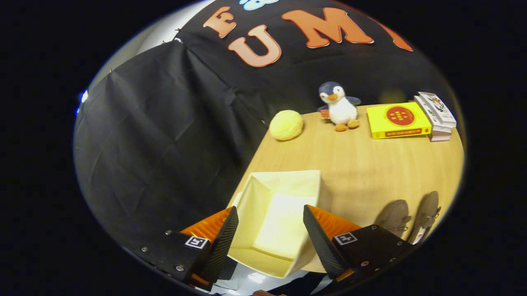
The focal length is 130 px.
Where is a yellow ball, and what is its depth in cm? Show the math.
Location: (286, 124)
Opposite edges: (269, 125), (303, 125)
Size in pixels = 303 - 269 = 34 px
Physical size ≈ 16.5 cm
Distance from the camera = focal length × physical size / size in pixels = 130 × 16.5 / 34 = 63.1 cm
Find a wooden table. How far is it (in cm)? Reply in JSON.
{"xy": [370, 164], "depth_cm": 35.4}
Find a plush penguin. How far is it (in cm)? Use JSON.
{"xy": [339, 106], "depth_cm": 47.2}
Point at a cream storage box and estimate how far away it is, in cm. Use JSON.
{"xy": [284, 193], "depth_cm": 43.4}
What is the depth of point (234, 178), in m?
1.049
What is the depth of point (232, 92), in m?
0.937
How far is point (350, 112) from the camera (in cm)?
46.6
